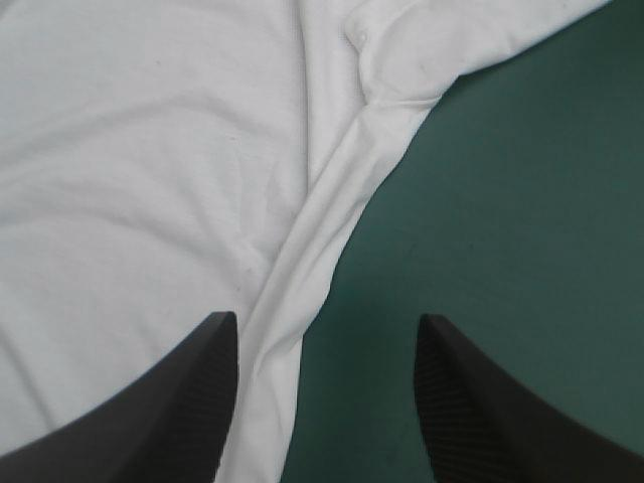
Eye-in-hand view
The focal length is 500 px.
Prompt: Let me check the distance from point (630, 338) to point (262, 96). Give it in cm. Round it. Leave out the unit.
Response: 29

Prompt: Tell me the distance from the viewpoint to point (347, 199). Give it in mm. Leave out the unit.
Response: 326

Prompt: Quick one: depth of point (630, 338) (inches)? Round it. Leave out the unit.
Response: 12

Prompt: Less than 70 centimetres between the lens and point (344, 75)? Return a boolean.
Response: True

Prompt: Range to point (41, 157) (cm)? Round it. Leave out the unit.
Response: 35

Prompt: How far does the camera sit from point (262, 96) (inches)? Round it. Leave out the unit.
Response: 14

